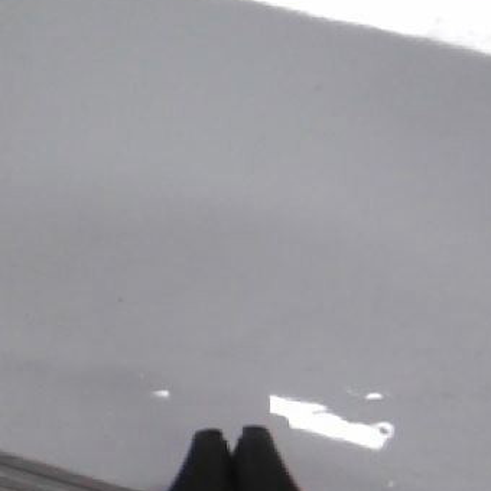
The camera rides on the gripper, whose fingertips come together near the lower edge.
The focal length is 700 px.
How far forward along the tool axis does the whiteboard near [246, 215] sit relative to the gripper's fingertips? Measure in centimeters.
Roughly 8.2 cm
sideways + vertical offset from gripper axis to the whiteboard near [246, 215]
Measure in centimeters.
0.3 cm right, 2.3 cm up
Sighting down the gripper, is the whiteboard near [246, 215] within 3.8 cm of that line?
Yes
